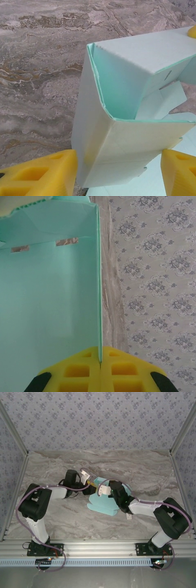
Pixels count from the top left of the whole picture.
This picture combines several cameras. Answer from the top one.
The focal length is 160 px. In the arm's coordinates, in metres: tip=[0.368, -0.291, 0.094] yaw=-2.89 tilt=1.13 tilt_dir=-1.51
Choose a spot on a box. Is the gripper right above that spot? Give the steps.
Box: at (127, 81)
Going straight down, the gripper lands at: (118, 158)
Error right in the image: about -0.013 m (measured in the arm's xy plane; from this camera angle, the point appears right of the landing spot)
Error up in the image: about 0.020 m
Image right, in the arm's axes = (cos(yaw), sin(yaw)) = (cos(-2.89), sin(-2.89)) = (-0.969, -0.249)
Image up, in the arm's axes = (-sin(yaw), cos(yaw)) = (0.249, -0.969)
Move = error right * image right + error up * image up = -0.013 * (-0.969, -0.249) + 0.020 * (0.249, -0.969) = (0.018, -0.016) m
New position = tip + move = (0.368, -0.291) + (0.018, -0.016) = (0.386, -0.307) m
Distance to move = sqrt(0.018^2 + (-0.016)^2) = 0.024 m
Lined up (within 0.02 m)? 0.024 >= 0.02, so no
